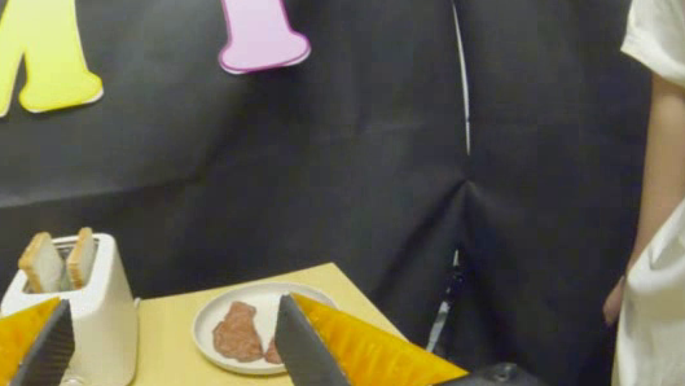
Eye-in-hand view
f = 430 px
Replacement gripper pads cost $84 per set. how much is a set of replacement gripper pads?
$84
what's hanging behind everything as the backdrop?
black sheet or curtain
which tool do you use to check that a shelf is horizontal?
a spirit level
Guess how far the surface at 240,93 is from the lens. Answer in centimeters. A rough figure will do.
70
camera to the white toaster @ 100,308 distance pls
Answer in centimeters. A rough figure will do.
37
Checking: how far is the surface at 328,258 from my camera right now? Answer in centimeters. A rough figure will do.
88
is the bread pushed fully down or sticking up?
sticking up out of the slots
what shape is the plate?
It's round with a low raised rim.
